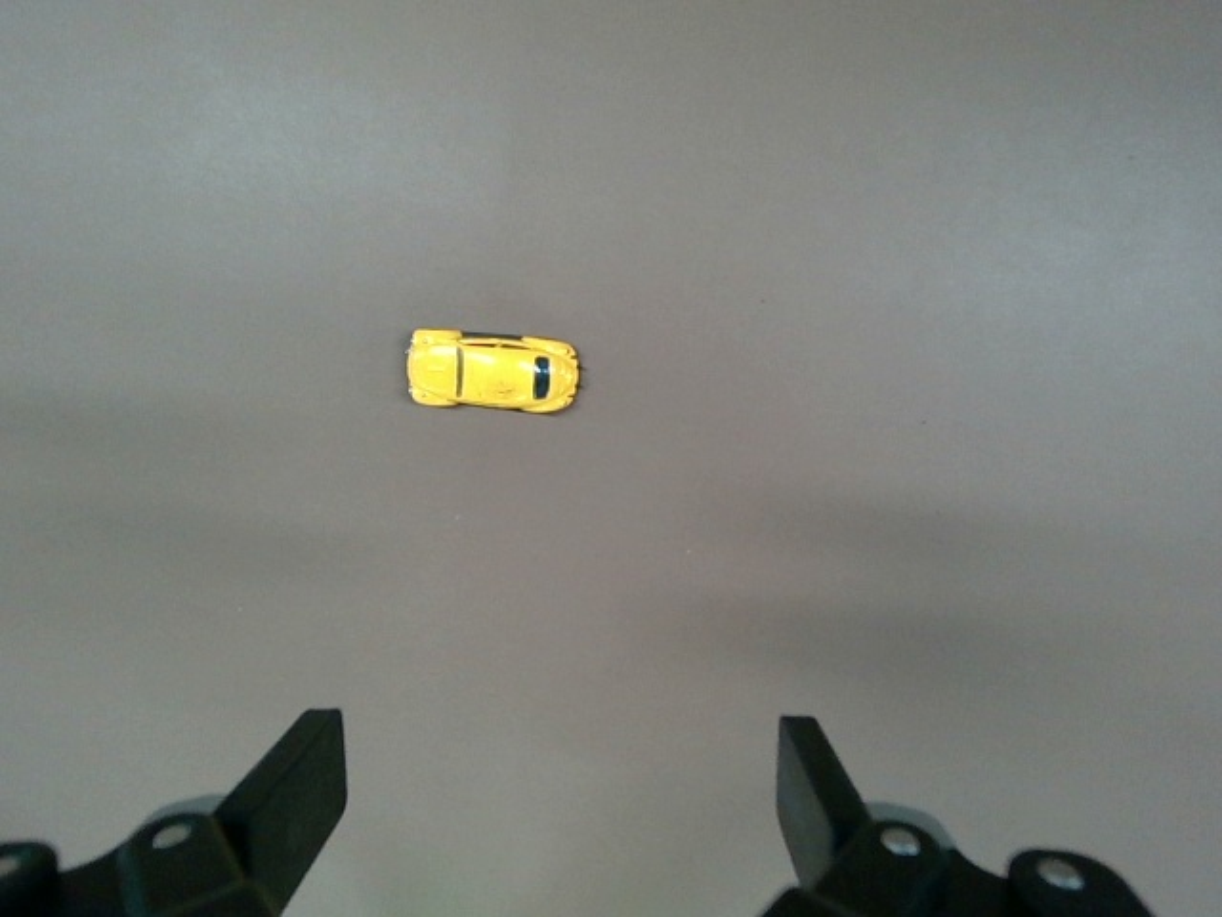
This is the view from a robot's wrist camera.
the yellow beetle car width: 0.043 metres
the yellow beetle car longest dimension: 0.107 metres
